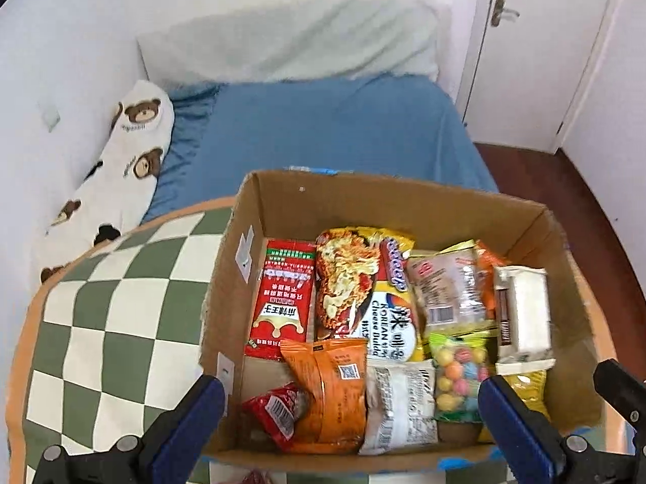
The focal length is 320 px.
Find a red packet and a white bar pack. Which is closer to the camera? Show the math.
Red packet: at (285, 309), depth ≈ 39.9 cm
White bar pack: at (523, 317), depth ≈ 35.5 cm
Compare the depths: 35.5 < 39.9
Closer to the camera: white bar pack
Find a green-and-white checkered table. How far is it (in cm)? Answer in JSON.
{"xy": [95, 347], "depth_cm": 34.8}
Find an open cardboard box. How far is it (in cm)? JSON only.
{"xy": [328, 198], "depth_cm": 41.9}
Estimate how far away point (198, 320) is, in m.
0.381
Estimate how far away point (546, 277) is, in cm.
39.4
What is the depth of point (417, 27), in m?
1.372
